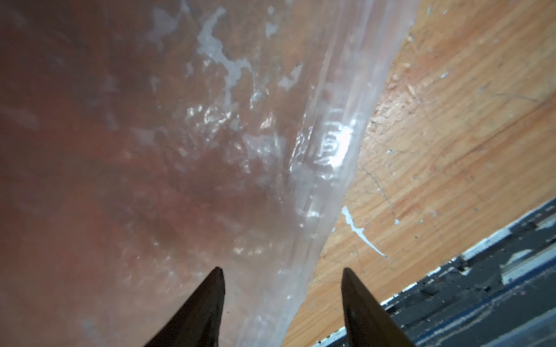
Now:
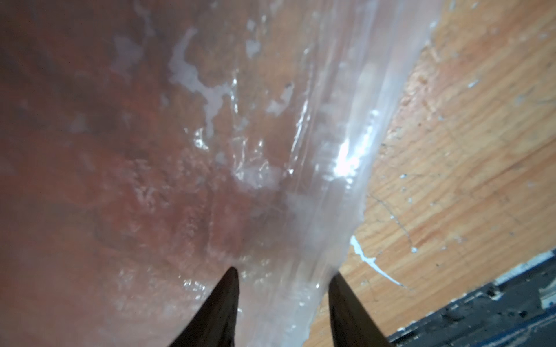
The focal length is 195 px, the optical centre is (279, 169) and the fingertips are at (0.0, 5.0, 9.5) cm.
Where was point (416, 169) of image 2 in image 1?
[399, 146]
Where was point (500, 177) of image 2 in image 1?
[466, 157]
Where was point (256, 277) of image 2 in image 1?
[256, 247]
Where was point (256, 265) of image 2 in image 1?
[258, 234]
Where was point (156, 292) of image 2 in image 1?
[155, 262]
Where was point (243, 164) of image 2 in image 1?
[254, 132]
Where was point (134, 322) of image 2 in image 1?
[133, 293]
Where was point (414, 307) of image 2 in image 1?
[396, 279]
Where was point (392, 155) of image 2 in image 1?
[380, 132]
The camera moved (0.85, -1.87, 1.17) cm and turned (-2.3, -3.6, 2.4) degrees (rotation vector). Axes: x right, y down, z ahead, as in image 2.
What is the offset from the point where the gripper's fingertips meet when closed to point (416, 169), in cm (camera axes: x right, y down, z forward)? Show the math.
Match in image 1: (399, 146)
Lens distortion: small
Corrected for the turn = (399, 146) rotated by (2.3, 3.6, -2.4) degrees = (416, 131)
Shift in y = 131 − 169 = -38 px
Pixels from centre = 131 − 169 = -38 px
Depth = (focal length × move down − pixels from centre × move ahead) / shift = (195 × (-1.87) − (-38) × 1.17) / (-38) = (-364.65 − (-44.46)) / (-38) = -320.19 / (-38) = 8.4 cm
Right of the camera = (x − centre x) × depth / focal length = (416 − 279) × 8.4 / 195 = 5.9 cm
Down from the camera = (y − centre y) × depth / focal length = (169 − 169) × 8.4 / 195 = 0.0 cm
Offset = (right, down, depth) − fingertips = (5.9, 0.0, 8.4) − (0.0, 5.0, 9.5) = (5.9, -5.0, -1.1) cm
Between the fingers? no
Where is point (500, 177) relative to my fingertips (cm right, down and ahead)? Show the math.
Match in image 1: (466, 157)
Lens distortion: small
Corrected for the turn = (466, 157) rotated by (2.3, 3.6, -2.4) degrees = (491, 139)
Shift in y = 139 − 177 = -38 px
Pixels from centre = 139 − 169 = -30 px
Depth = (focal length × move down − pixels from centre × move ahead) / shift = (195 × (-1.87) − (-30) × 1.17) / (-38) = (-364.65 − (-35.1)) / (-38) = -329.55 / (-38) = 8.7 cm
Right of the camera = (x − centre x) × depth / focal length = (500 − 279) × 8.7 / 195 = 9.9 cm
Down from the camera = (y − centre y) × depth / focal length = (177 − 169) × 8.7 / 195 = 0.4 cm
Offset = (right, down, depth) − fingertips = (9.9, 0.4, 8.7) − (0.0, 5.0, 9.5) = (9.9, -4.6, -0.8) cm
Between the fingers? no
